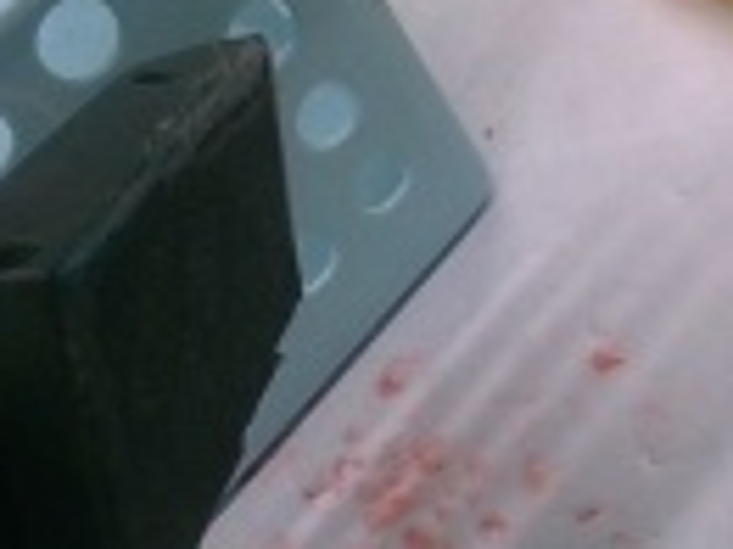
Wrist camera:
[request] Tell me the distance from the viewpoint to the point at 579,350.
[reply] 17 centimetres
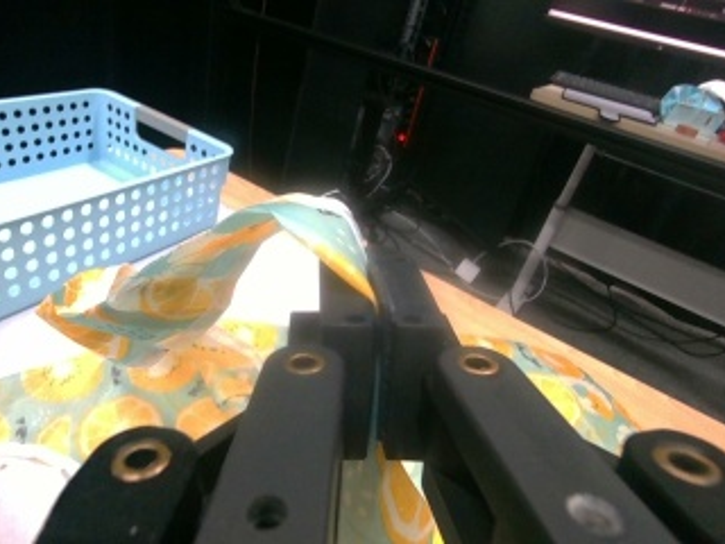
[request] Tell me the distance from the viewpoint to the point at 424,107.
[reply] 199 centimetres
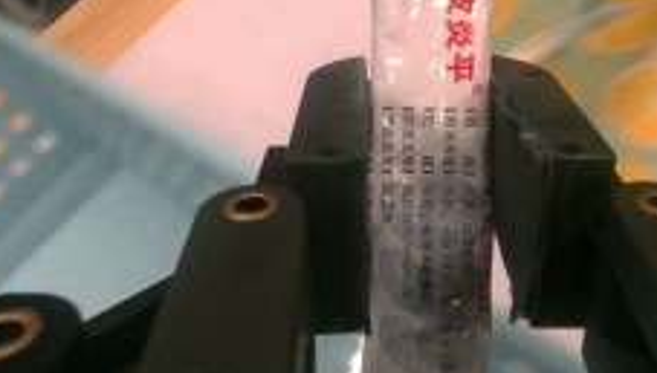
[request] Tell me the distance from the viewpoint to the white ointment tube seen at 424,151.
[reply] 10 centimetres
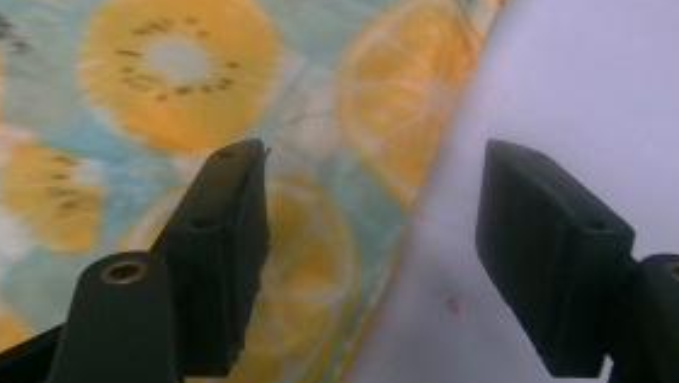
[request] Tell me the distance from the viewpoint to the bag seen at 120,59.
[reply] 12 centimetres
